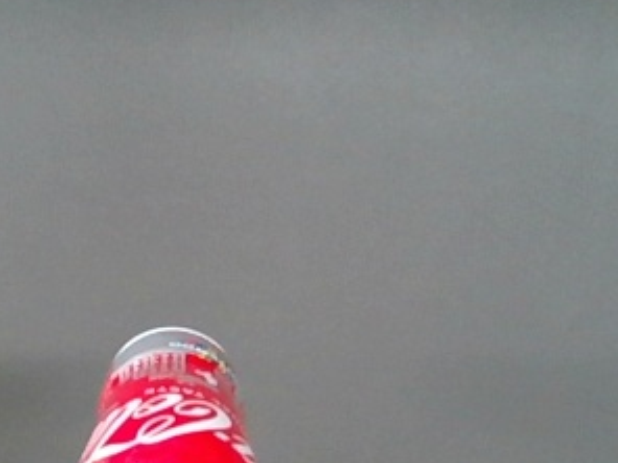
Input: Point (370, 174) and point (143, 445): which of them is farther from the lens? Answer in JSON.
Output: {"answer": "point (370, 174)"}
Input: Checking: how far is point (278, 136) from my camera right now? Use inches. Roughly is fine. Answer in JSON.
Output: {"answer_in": 25}
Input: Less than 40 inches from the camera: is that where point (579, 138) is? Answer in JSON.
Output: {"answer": true}
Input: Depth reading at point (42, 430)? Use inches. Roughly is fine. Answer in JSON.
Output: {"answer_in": 24}
